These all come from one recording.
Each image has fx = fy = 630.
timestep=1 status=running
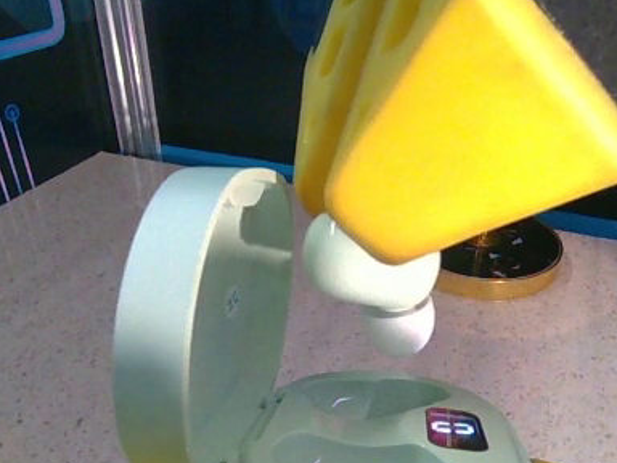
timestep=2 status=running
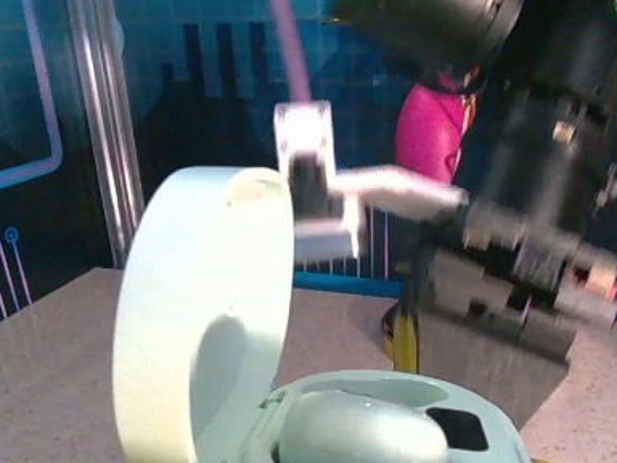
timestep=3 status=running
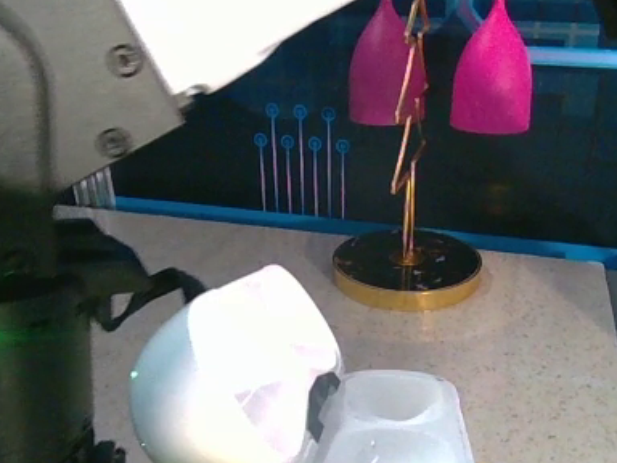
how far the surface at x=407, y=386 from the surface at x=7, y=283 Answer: 11.4 centimetres
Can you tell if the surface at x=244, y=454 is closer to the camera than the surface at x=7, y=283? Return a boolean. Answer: true
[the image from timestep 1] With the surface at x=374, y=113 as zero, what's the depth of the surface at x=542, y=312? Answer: 43.2 centimetres
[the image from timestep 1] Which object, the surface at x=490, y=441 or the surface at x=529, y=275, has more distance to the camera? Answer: the surface at x=529, y=275
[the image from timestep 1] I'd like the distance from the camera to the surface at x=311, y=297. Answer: 53.7 centimetres
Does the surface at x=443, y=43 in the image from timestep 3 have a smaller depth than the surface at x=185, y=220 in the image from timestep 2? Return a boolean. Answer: false
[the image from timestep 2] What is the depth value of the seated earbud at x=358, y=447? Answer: 7.0 centimetres
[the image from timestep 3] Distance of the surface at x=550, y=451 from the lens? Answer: 40.2 centimetres
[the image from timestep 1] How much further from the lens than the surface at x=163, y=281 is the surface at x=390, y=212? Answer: 2.0 centimetres
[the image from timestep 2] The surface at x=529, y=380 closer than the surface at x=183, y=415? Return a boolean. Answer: false
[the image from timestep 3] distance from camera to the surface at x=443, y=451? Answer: 6.5 centimetres
